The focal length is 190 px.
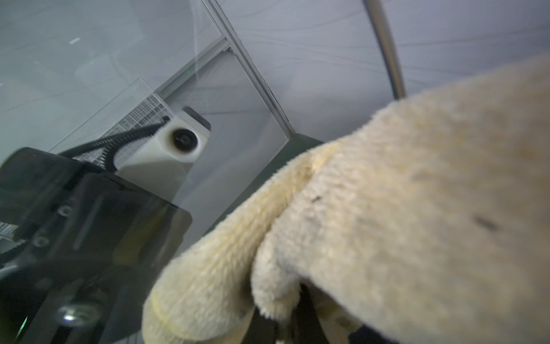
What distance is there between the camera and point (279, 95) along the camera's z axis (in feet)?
2.19

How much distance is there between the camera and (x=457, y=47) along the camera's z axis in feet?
0.81

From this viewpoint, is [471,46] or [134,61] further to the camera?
[134,61]

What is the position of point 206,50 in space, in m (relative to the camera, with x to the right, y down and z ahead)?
(-0.217, -0.332, 0.577)

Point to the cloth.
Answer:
(387, 208)

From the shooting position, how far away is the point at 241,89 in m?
0.68

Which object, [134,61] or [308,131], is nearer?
[134,61]

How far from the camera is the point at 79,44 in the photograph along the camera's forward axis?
448mm

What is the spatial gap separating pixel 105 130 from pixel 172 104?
179 millimetres

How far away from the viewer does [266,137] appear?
78.3cm

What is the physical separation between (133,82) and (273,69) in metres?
0.38

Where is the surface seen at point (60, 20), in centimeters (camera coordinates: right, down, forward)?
(-48.9, -31.0, 43.1)

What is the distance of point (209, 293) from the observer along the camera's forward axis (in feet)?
0.22

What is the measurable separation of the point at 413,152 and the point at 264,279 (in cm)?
5.8

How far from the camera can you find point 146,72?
523mm

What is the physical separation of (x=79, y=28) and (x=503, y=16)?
2.484 feet

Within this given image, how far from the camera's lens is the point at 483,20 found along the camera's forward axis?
0.22 meters

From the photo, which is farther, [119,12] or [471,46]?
[119,12]
